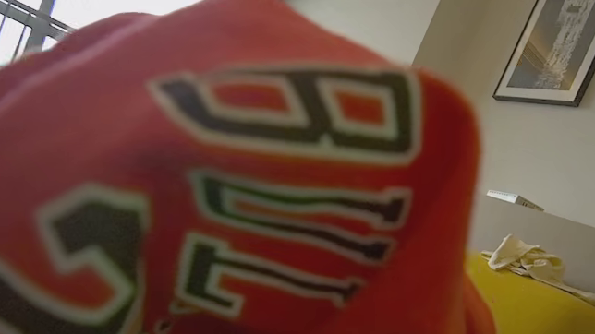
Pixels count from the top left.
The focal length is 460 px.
* **which farther the point at <504, 214> or the point at <585, 48>:** the point at <585, 48>
* **depth difference (the point at <539, 278> farther than the point at <564, 316>):** 17 centimeters
* **the point at <551, 229> or the point at <81, 6> farther away:** the point at <81, 6>
* **the point at <36, 14> depth (from camera):** 313 centimeters
* **true distance the point at <504, 214> to the point at <551, 229>:** 17 centimeters
